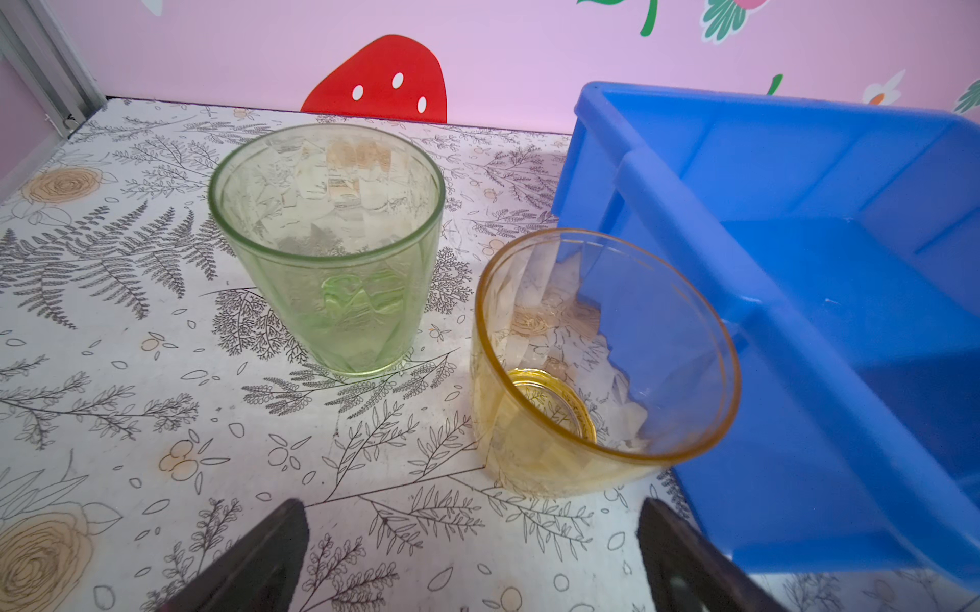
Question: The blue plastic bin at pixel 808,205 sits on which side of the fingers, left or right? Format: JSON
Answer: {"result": "right"}

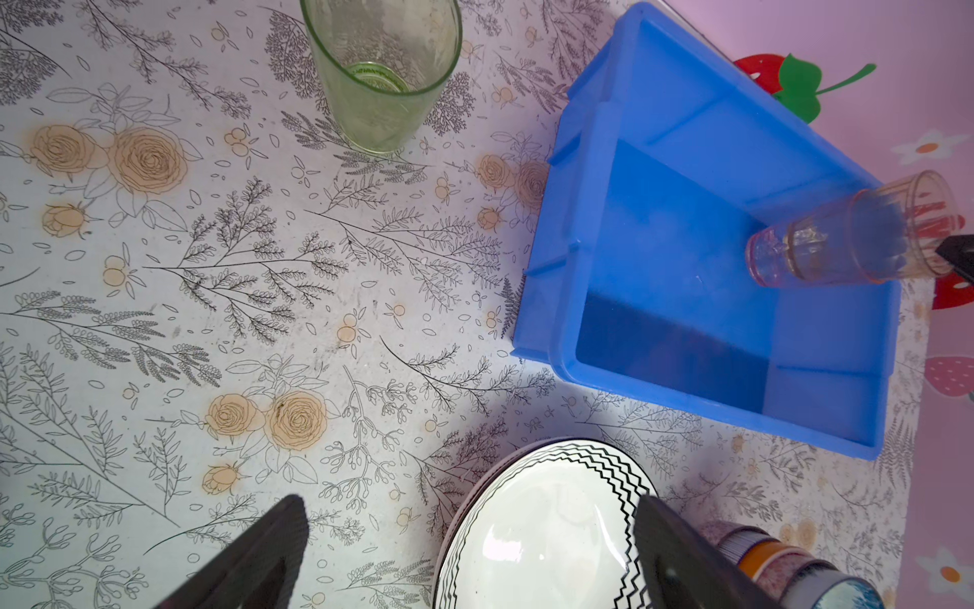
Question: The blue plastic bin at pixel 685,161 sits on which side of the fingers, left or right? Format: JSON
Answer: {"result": "right"}

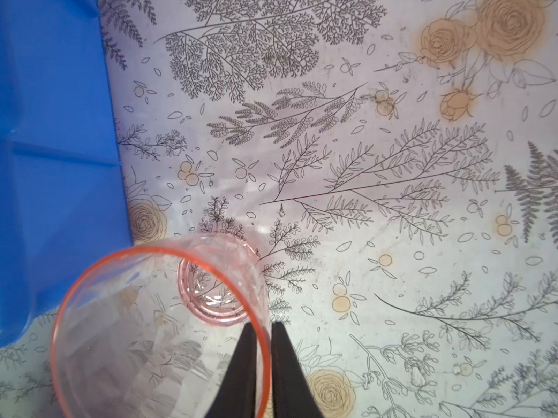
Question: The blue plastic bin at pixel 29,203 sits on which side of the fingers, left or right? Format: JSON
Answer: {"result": "left"}

